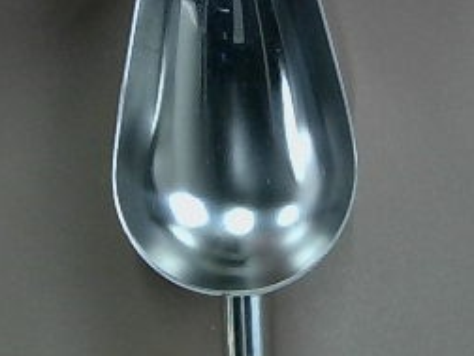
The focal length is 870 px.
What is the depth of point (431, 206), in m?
0.382
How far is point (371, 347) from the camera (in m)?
0.388
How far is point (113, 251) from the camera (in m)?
0.389
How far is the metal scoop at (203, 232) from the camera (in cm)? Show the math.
Physical span ≈ 8.3 cm
Edge pixels: (124, 227), (334, 242)
Span in the image = √((334 - 124)² + (242 - 227)²) = 211 px
Distance = focal length · physical span / span in the image = 870 · 8.3 / 211 = 34.2 cm
